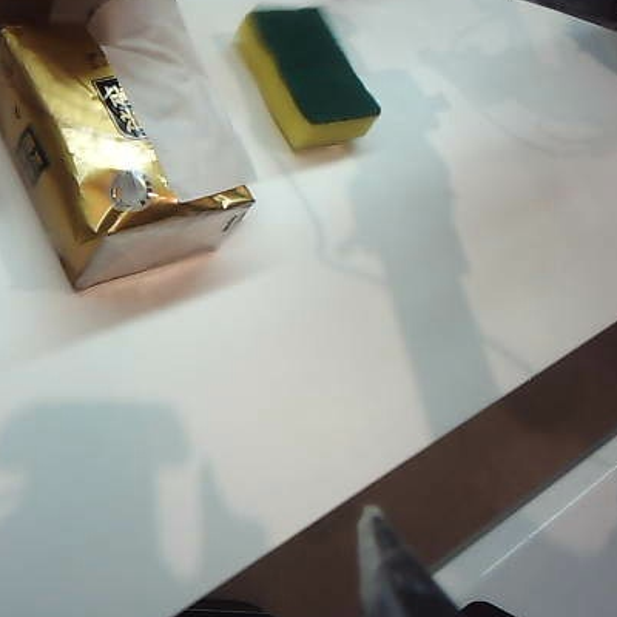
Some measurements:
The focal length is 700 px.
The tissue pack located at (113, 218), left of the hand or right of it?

I'd say left.

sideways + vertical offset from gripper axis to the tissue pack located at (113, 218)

Move the gripper 4.6 cm left and 6.8 cm down.

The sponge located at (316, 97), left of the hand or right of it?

I'd say right.

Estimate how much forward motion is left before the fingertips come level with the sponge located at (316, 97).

Looks like 42.2 cm.

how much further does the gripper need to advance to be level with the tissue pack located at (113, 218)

24.5 cm in the pointing direction.

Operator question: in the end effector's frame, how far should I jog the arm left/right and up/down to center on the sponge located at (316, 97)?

In gripper coordinates, pointing the fingers straight at the sponge located at (316, 97) calls for a shift of 7.2 cm right and 5.8 cm down.

